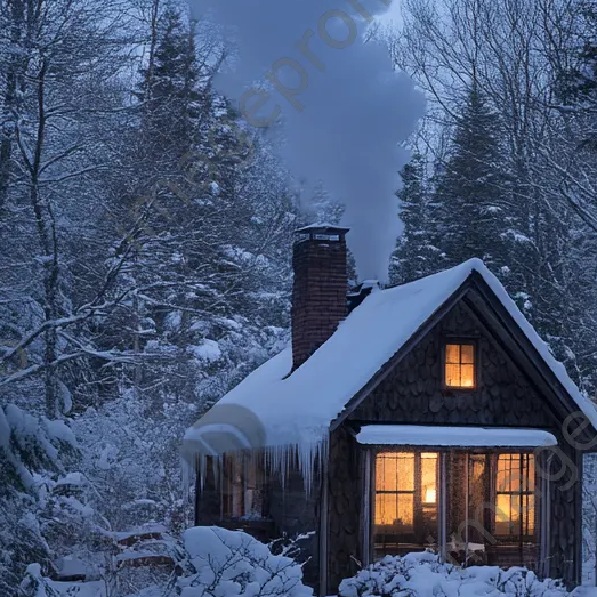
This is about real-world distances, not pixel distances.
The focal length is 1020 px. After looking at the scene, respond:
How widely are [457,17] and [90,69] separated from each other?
12931mm

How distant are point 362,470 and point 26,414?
11.4 meters

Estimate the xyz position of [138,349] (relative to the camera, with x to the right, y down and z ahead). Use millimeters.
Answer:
(-4113, 1345, 26576)

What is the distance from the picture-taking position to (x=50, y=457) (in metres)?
5.89

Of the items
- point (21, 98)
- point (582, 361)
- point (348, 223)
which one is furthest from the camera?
point (348, 223)

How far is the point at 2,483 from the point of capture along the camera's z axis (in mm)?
6195

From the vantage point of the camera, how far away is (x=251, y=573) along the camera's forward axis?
1012 cm

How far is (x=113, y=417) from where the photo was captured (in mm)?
20300

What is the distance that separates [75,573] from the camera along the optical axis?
703 inches

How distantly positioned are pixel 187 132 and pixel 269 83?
3.77m

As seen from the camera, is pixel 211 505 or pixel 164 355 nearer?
pixel 164 355

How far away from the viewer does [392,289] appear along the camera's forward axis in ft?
65.3

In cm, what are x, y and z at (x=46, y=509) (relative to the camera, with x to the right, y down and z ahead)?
(-302, 253, 1224)

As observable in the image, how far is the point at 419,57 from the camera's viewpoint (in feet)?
90.3

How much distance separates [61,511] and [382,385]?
18.2 feet

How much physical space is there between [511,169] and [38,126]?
44.2ft

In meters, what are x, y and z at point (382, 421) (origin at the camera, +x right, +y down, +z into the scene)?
(1.43, 2.08, 17.05)

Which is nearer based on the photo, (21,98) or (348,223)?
(21,98)

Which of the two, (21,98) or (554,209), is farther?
(554,209)

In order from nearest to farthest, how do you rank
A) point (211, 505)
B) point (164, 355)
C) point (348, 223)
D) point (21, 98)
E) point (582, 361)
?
1. point (21, 98)
2. point (164, 355)
3. point (211, 505)
4. point (582, 361)
5. point (348, 223)

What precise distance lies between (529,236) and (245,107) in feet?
28.7

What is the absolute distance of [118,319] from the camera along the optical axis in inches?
1048

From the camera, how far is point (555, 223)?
1044 inches
